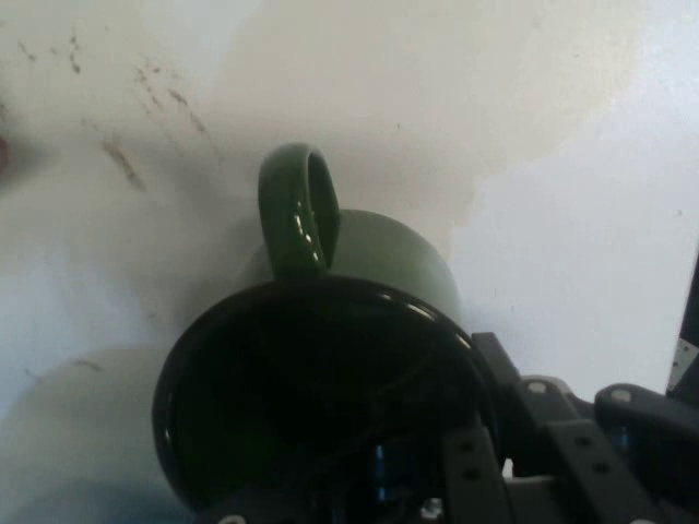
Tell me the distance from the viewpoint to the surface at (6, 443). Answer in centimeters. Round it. Maybe 29 cm.
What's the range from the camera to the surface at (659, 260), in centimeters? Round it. Roughly 26 cm.
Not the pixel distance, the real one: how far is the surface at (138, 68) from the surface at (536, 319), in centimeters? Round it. Approximately 18 cm.
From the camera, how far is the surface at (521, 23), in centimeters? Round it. Close to 24 cm.
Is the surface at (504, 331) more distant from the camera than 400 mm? no
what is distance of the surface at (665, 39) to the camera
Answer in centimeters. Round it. I'd say 24 cm.
